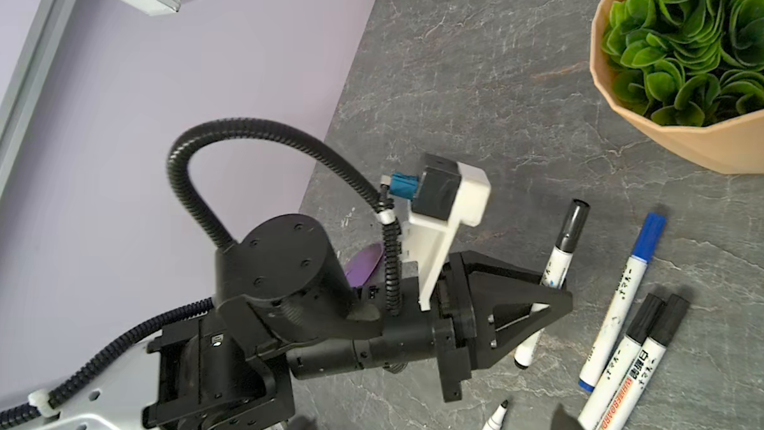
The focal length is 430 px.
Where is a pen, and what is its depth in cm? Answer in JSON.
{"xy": [648, 237], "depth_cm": 32.7}
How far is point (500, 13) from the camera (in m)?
0.525
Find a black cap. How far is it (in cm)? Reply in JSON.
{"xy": [576, 216], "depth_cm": 30.5}
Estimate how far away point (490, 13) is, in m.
0.536
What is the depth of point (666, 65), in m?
0.247
